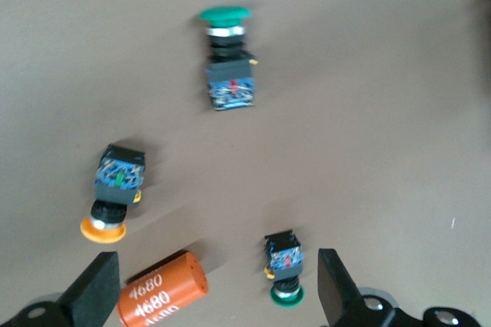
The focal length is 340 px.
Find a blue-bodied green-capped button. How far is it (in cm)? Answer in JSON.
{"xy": [224, 17], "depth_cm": 24.9}
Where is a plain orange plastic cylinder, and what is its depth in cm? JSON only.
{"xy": [162, 292], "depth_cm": 32.1}
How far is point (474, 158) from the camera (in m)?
0.400
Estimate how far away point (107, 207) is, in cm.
28.6
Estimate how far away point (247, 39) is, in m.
0.287
